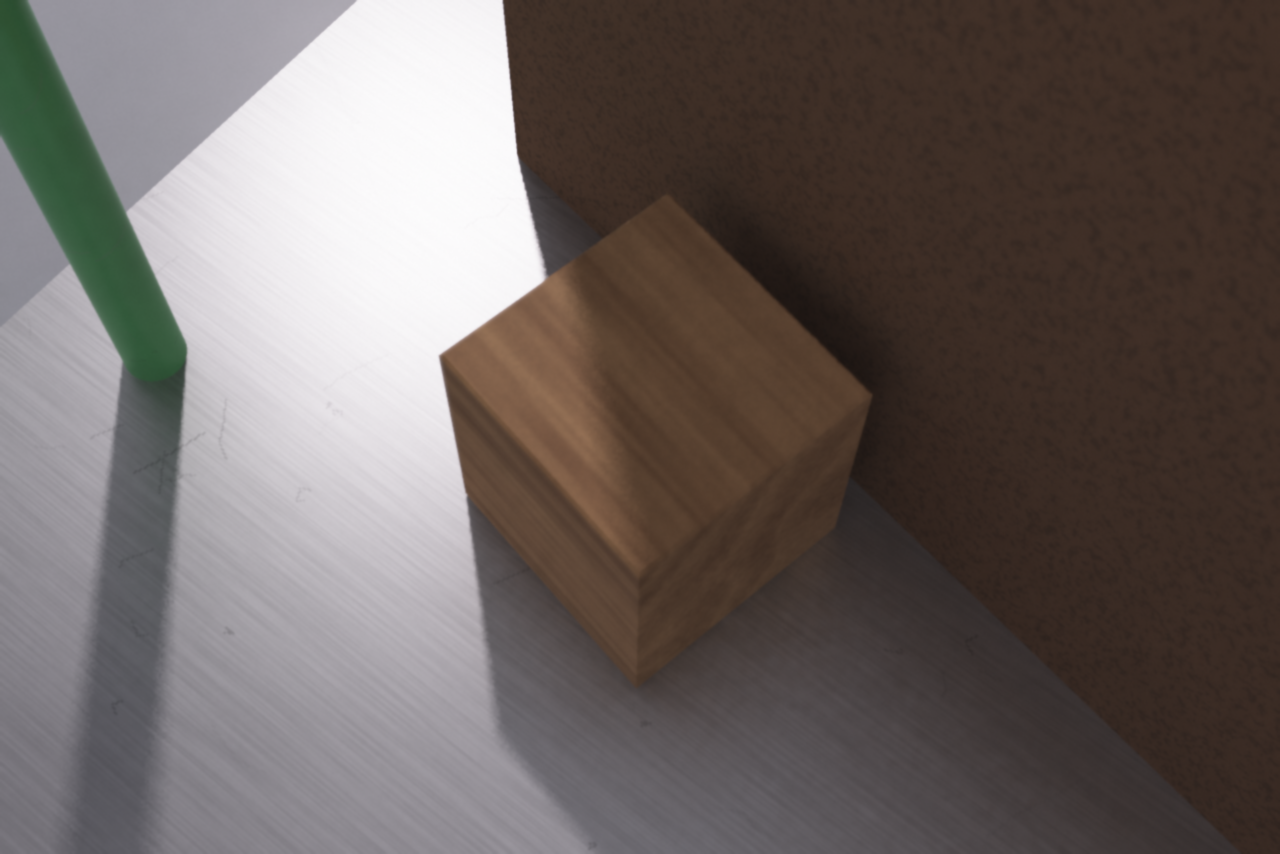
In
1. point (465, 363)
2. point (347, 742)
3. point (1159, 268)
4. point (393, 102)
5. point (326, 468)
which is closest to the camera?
point (1159, 268)

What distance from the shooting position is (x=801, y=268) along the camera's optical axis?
26.4cm

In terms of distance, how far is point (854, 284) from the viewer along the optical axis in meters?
0.254

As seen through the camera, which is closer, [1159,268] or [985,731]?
[1159,268]

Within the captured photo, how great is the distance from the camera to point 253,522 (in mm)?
295

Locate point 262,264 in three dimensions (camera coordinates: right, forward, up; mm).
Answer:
(-70, 318, 30)

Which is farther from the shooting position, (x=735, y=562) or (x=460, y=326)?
(x=460, y=326)

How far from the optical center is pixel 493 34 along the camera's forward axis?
34.2cm

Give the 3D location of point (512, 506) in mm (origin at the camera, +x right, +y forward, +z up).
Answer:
(-20, 274, -13)

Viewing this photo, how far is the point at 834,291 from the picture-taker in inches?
10.26

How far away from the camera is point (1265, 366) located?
0.624 feet

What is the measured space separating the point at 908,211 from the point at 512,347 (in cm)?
6.2

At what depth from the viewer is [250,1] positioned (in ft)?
1.137

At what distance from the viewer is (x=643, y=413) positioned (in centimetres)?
24.9

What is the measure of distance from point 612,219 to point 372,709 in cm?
9.7

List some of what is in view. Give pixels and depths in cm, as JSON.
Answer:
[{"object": "block", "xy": [653, 434], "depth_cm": 24.7}]

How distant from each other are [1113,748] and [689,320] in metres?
0.100

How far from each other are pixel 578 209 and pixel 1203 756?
146mm
